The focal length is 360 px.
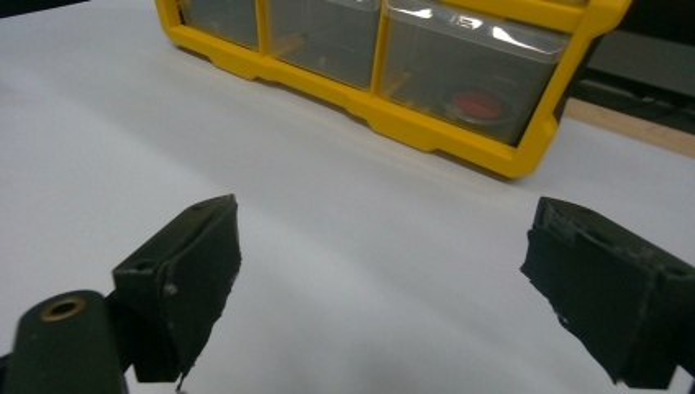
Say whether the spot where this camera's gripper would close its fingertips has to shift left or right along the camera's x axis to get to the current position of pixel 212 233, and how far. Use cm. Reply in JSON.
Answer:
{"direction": "left", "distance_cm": 3.8}

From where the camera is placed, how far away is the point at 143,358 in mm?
66

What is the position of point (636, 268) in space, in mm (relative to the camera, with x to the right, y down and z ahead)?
(52, 13, 64)

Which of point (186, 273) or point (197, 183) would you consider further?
point (197, 183)

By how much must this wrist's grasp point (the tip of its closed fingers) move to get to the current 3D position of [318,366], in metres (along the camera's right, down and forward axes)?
(-0.022, 0.073, 0.053)

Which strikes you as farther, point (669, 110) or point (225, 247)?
point (669, 110)

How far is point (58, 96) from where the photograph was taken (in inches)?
12.18

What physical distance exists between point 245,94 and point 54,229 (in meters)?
0.188

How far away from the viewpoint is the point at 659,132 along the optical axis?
38.2cm

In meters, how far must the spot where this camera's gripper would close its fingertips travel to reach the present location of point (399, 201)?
0.141

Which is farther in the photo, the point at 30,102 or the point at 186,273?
the point at 30,102

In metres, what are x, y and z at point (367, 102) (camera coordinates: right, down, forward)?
(0.017, -0.077, 0.295)

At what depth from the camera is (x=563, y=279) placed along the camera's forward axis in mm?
81

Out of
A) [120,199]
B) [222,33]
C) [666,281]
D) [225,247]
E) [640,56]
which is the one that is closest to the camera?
[666,281]

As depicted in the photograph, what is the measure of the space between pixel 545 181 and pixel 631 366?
240 mm

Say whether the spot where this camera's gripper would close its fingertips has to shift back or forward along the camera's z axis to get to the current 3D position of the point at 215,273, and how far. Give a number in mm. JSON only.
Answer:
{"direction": "back", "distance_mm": 33}

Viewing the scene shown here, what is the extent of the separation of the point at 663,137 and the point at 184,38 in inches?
20.10

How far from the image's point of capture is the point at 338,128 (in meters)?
0.307

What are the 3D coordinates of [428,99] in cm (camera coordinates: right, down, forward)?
(6.3, -7.5, 27.4)

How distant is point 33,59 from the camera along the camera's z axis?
35.0 centimetres

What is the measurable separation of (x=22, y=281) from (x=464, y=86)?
289 mm

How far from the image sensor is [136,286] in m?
0.061

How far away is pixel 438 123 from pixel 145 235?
21.7 centimetres

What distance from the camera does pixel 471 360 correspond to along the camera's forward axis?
174 mm

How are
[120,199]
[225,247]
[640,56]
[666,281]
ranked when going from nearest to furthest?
[666,281] → [225,247] → [120,199] → [640,56]

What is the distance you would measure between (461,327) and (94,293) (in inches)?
6.68

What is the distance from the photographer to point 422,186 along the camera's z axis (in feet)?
0.862
